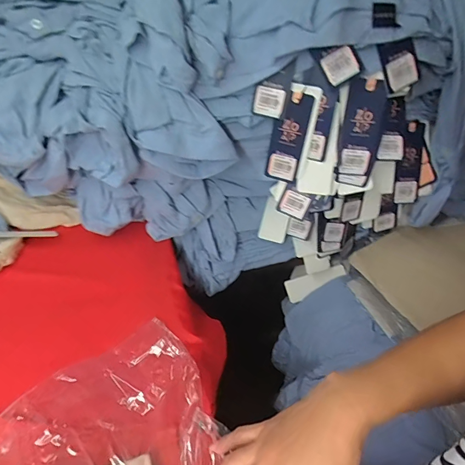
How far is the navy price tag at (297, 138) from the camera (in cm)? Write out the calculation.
Edge pixels: (304, 84), (278, 180)
Physical span ≈ 13.1 cm
Span in pixels = √((304 - 278)² + (180 - 84)²) = 99 px
Focal length ≈ 360 px
Depth = focal length · physical span / span in pixels = 360 · 13.1 / 99 = 47.6 cm
